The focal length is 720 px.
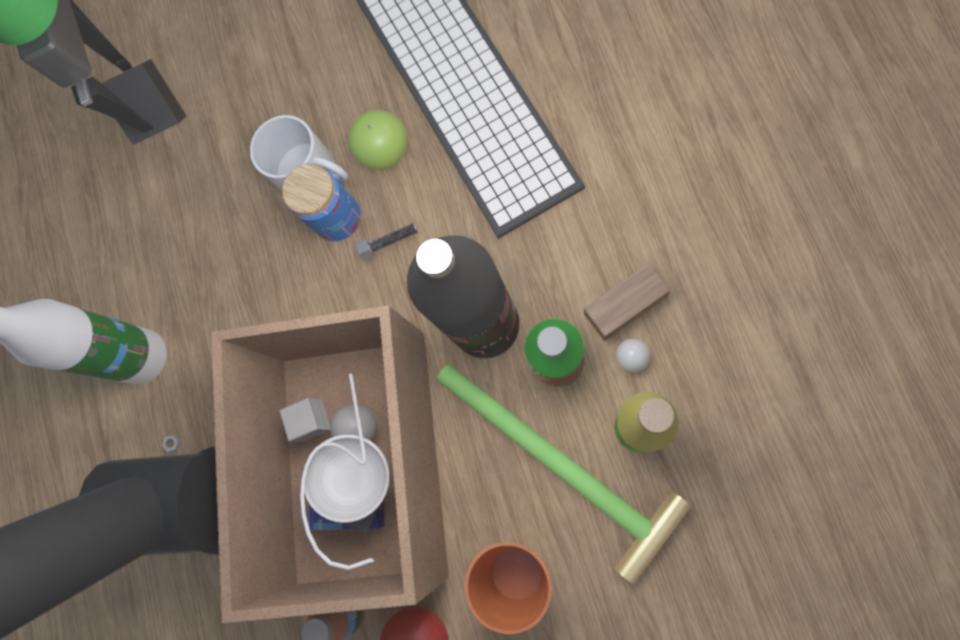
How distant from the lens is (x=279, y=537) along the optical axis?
856 mm

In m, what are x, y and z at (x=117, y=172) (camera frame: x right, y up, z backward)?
(-0.524, 0.213, -1.043)

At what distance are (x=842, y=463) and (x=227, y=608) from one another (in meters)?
0.69

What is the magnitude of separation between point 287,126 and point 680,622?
0.78 m

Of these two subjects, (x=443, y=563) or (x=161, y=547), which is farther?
(x=443, y=563)

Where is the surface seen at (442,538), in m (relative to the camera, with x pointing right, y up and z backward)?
(-0.045, -0.261, -0.859)

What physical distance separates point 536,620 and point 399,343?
12.70 inches

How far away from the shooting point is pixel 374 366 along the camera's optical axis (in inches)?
36.44

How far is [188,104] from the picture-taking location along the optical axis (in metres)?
1.05

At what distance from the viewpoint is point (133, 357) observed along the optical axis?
0.91 metres

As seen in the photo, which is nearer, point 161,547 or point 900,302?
point 161,547

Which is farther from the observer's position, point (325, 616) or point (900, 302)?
point (900, 302)

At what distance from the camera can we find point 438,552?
828 mm

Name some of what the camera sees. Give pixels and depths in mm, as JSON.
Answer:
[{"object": "cup", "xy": [508, 588], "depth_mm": 848}, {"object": "ball", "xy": [348, 422], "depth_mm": 858}]

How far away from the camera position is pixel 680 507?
2.677 ft

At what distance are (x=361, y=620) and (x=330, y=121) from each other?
2.152ft

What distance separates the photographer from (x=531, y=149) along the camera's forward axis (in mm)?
936

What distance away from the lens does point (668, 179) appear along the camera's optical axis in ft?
3.02
